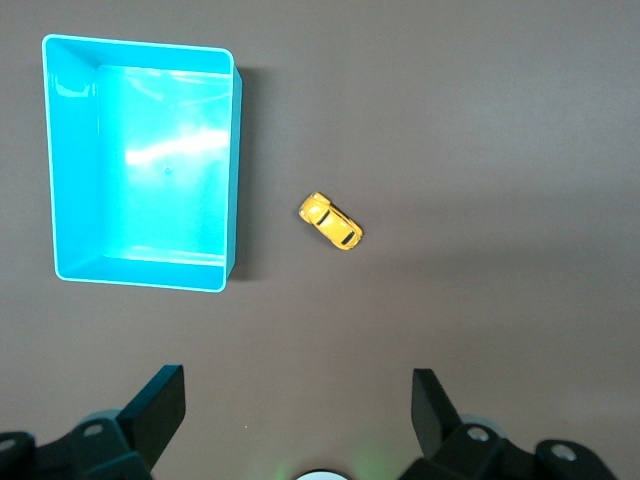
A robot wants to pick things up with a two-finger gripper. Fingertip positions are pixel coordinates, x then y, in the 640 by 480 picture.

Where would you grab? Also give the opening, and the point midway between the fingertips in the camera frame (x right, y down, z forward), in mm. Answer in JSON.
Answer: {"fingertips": [[318, 236], [344, 206]], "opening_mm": 62, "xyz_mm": [13, -36, 618]}

